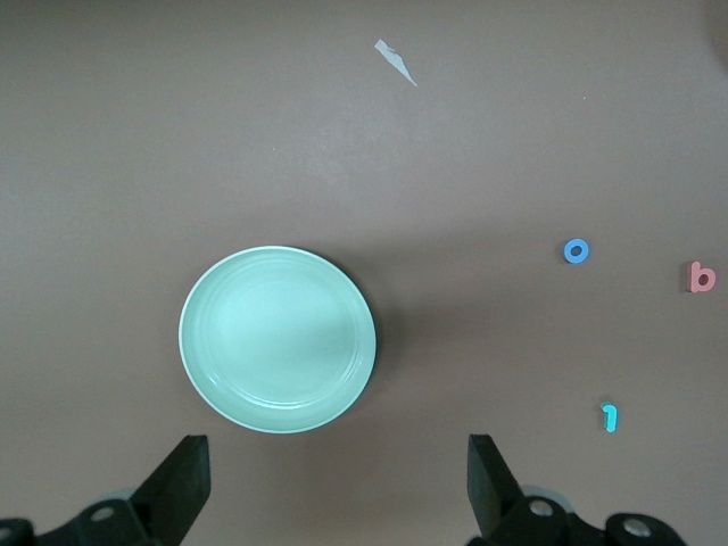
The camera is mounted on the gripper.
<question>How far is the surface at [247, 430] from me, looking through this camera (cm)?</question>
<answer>Its depth is about 49.2 cm.</answer>
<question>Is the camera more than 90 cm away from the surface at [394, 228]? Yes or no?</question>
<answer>No</answer>
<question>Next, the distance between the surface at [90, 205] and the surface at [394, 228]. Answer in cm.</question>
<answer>30.9 cm</answer>
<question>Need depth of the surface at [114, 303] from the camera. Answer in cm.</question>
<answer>That's 46.4 cm.</answer>
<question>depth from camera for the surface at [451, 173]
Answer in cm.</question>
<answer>Around 43.5 cm.</answer>
